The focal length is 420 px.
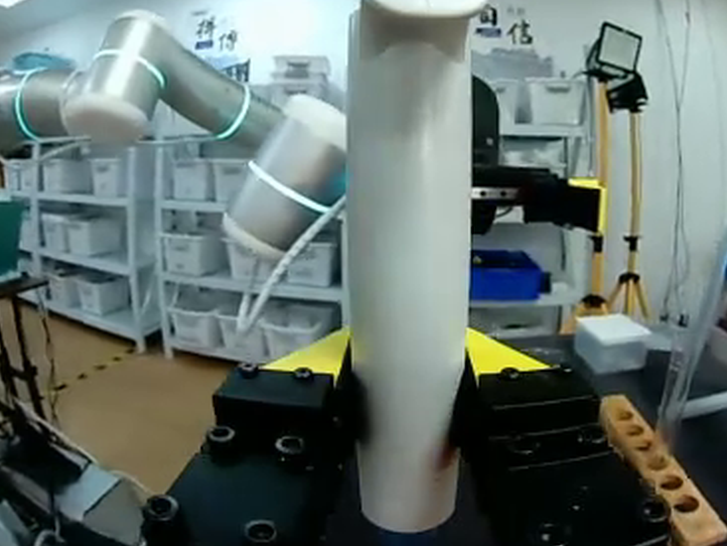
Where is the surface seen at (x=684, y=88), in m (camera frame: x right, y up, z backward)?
(2.134, 1.122, -1.981)

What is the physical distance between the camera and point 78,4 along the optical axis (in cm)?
255.0

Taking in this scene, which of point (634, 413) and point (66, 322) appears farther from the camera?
point (66, 322)

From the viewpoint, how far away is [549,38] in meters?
2.109

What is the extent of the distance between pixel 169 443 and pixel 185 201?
1.306 m

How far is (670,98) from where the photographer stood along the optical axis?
2012 mm

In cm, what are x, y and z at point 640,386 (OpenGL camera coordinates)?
(42.4, -20.5, -54.6)

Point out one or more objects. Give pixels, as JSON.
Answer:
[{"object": "pipette", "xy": [412, 274]}]

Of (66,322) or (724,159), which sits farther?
(66,322)

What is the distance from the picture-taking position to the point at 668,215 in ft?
7.084

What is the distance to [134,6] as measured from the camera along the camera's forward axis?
2589 mm

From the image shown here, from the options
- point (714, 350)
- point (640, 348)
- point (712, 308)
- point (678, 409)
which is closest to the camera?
point (712, 308)

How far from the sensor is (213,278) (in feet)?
7.374

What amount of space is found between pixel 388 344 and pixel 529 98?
207.1cm

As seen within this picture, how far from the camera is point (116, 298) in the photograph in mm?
2686

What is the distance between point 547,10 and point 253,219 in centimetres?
260.9

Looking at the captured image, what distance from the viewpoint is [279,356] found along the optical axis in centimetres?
218.0

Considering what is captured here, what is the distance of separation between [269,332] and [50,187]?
201.0 cm
